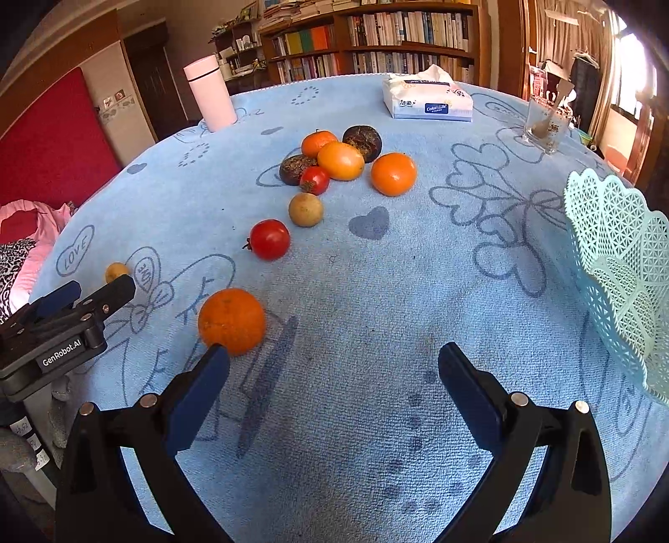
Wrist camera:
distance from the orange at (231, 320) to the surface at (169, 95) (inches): 223.7
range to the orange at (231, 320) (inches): 4.9
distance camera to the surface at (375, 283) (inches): 6.2
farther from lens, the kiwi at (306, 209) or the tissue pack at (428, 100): tissue pack
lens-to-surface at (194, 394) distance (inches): 2.9
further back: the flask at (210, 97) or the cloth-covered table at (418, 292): flask
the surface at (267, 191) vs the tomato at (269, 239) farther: surface at (267, 191)
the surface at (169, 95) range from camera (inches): 132.1
